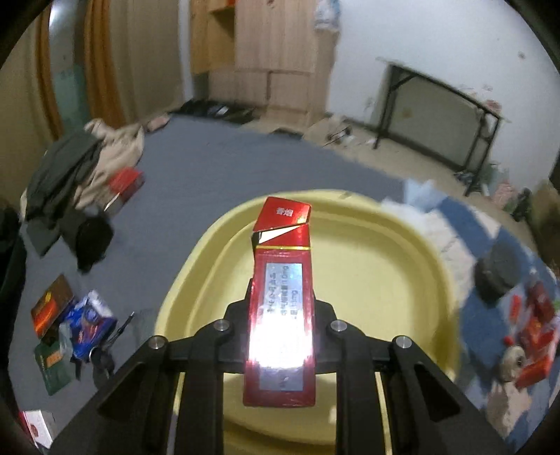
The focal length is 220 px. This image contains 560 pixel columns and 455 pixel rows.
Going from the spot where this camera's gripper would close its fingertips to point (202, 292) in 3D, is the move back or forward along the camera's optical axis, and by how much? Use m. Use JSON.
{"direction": "forward", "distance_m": 0.044}

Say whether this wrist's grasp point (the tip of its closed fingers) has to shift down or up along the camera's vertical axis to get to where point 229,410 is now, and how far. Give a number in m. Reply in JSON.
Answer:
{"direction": "down", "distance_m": 0.099}

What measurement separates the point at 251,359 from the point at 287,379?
0.050 ft

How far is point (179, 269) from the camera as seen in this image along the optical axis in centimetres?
20.3

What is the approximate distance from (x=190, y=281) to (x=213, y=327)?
0.341 ft

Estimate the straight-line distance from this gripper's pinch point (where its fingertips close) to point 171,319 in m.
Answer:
0.092

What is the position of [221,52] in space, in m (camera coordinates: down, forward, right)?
(-1.563, 1.347, -0.494)

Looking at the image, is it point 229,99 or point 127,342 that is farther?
point 229,99

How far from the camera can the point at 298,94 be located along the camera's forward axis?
139.2 centimetres

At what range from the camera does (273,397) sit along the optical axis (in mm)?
62

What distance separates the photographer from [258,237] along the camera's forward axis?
0.108 metres

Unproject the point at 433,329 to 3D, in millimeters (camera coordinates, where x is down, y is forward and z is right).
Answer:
(87, 140, 137)

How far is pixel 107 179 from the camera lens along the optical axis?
26.0 centimetres

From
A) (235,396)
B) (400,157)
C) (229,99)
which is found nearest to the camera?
(235,396)

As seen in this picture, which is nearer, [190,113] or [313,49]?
[313,49]

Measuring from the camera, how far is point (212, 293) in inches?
7.09

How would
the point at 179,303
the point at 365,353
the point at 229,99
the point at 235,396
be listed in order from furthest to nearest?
the point at 229,99 > the point at 179,303 > the point at 235,396 > the point at 365,353

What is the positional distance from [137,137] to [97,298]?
0.357 m

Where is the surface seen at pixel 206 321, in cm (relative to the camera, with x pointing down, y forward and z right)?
(7.6, 16.6, -6.1)

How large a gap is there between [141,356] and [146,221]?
9.07 inches

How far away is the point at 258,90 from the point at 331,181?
165.0 cm

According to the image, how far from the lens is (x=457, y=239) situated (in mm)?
217

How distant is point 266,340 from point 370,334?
5.26 inches

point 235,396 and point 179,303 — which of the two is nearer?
point 235,396

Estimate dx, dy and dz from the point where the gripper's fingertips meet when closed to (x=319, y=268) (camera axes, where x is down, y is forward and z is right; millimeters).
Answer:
(1, 77, 41)

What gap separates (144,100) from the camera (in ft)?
4.222

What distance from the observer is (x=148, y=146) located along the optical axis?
0.361 metres
